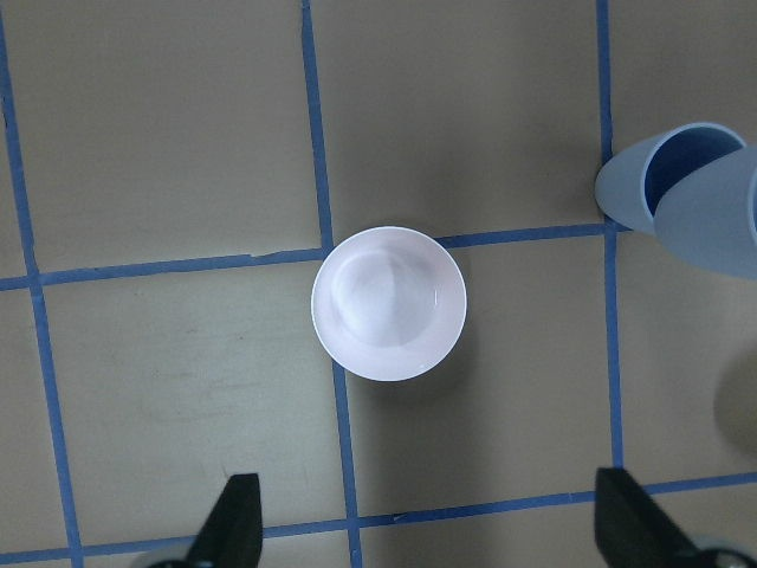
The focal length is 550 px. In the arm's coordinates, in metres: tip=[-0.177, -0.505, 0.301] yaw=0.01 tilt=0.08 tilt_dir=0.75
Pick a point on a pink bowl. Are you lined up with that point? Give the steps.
Pink bowl: at (389, 303)
Where the gripper would land: (378, 332)
Offset right in the image ≈ 0.010 m
Offset up in the image ≈ 0.026 m
Image right, in the arm's axes = (cos(yaw), sin(yaw)) = (cos(0.01), sin(0.01)) = (1.000, 0.010)
Image up, in the arm's axes = (-sin(yaw), cos(yaw)) = (-0.010, 1.000)
Move = offset right × image right + offset up × image up = 0.010 × (1.000, 0.010) + 0.026 × (-0.010, 1.000) = (0.010, 0.026) m
New position = tip + move = (-0.177, -0.505) + (0.010, 0.026) = (-0.167, -0.479) m
Distance to move = √(0.010² + 0.026²) = 0.028 m
Lined up (within 0.02 m)? 0.028 ≥ 0.02, so no
